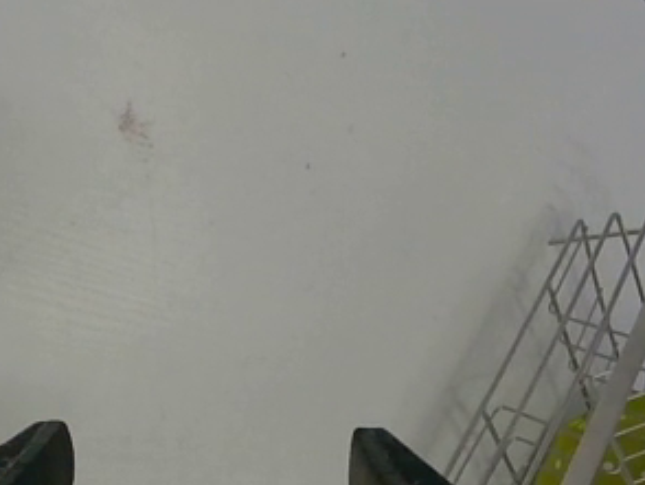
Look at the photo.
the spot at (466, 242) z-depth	54.4cm
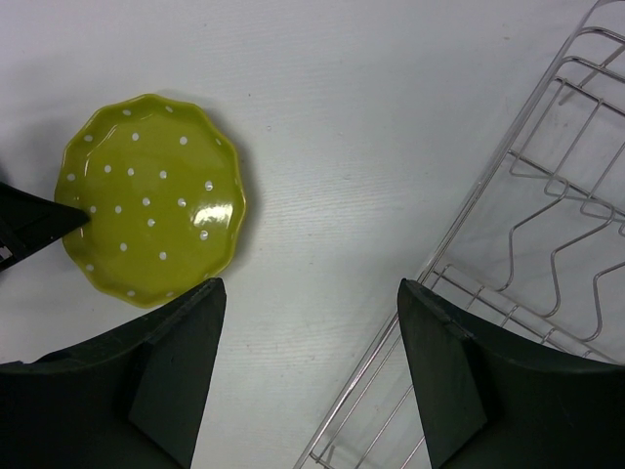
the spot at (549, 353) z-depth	7.7cm
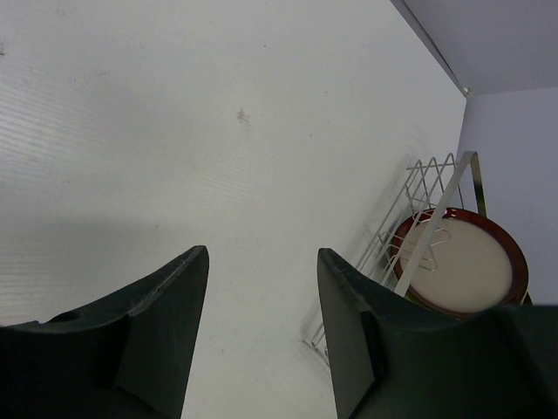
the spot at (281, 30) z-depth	36.5cm
